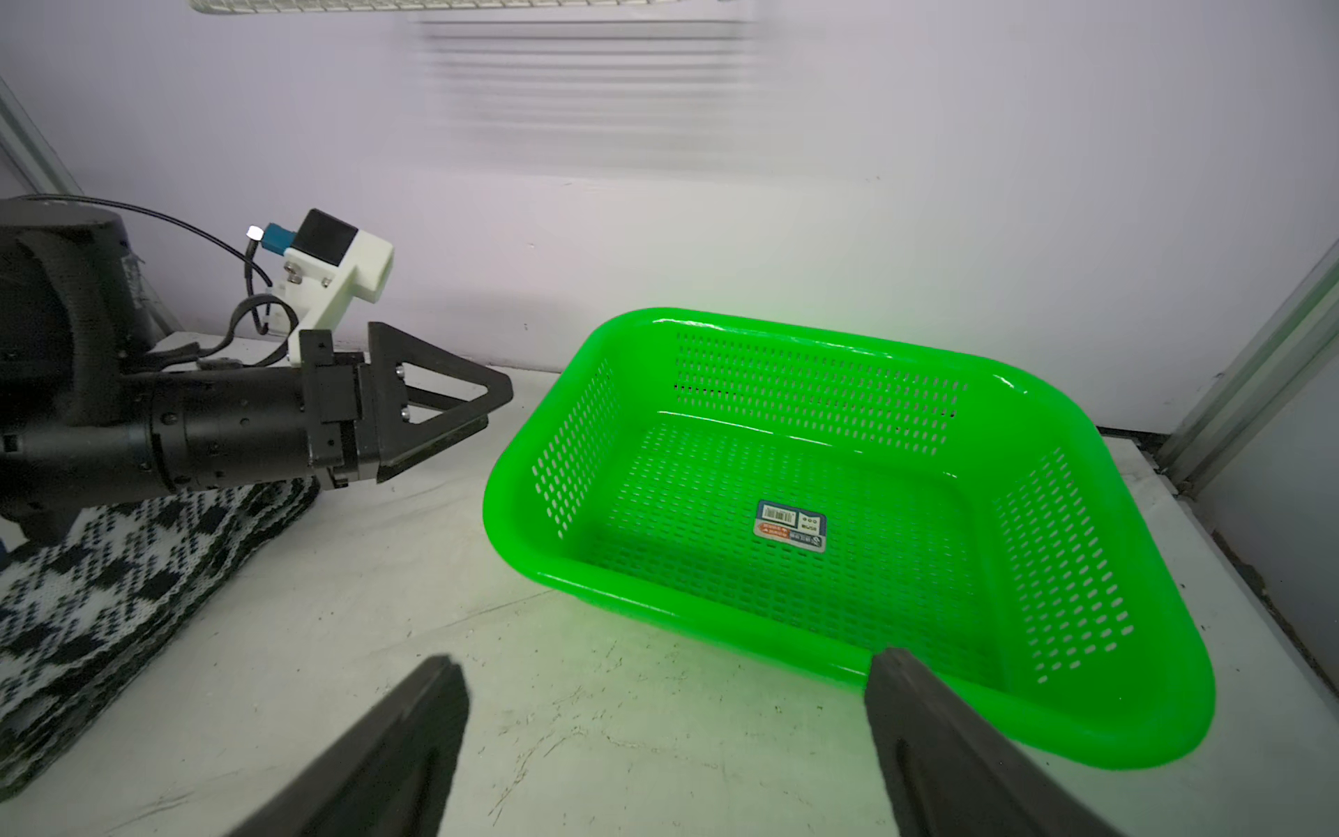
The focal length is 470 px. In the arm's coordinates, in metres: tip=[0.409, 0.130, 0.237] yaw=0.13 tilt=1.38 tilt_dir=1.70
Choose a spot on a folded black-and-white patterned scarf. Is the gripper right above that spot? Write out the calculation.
Folded black-and-white patterned scarf: at (108, 594)
Spot straight below the gripper: below the image
Gap right in the image ≈ -0.373 m
Gap up in the image ≈ 0.129 m
Image right, in the arm's axes = (cos(yaw), sin(yaw)) = (cos(0.13), sin(0.13)) = (0.992, 0.130)
Image up, in the arm's axes = (-sin(yaw), cos(yaw)) = (-0.130, 0.992)
Move = gap right * image right + gap up * image up = -0.373 * (0.992, 0.130) + 0.129 * (-0.130, 0.992) = (-0.387, 0.079) m
Target = tip + move = (0.409, 0.130) + (-0.387, 0.079) = (0.022, 0.209) m
Distance to move = sqrt((-0.387)^2 + 0.079^2) = 0.395 m
Lined up (within 0.02 m)? 0.395 >= 0.02, so no
